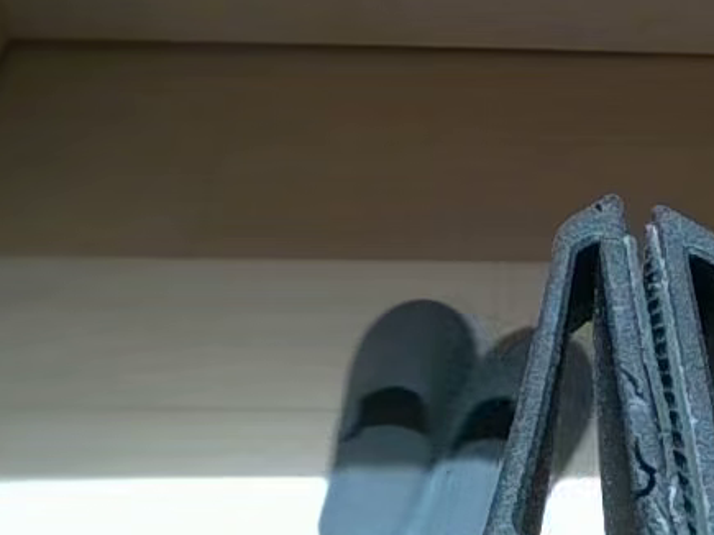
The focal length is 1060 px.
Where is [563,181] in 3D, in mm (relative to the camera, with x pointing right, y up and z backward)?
(224, 94, -1130)

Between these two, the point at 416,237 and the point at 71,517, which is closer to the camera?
the point at 71,517

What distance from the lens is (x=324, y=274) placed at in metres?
1.060

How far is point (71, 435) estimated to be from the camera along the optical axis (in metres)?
0.949

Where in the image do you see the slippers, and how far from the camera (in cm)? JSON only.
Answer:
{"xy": [396, 430], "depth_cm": 89.0}

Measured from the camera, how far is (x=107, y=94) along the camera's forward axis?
4.314 feet

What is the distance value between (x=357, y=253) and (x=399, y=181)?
0.119m

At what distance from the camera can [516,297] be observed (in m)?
1.009

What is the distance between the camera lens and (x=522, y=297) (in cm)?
100.6

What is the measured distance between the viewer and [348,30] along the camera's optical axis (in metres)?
1.337

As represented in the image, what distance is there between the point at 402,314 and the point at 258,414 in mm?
152

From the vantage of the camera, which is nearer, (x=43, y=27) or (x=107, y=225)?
(x=107, y=225)

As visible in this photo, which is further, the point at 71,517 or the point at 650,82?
the point at 650,82

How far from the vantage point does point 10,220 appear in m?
1.158

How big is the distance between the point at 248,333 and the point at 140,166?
29.2 cm

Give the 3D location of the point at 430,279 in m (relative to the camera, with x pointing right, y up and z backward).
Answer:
(0.074, -0.012, -1.042)

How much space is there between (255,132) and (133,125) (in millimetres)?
139

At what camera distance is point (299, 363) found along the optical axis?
3.218 ft
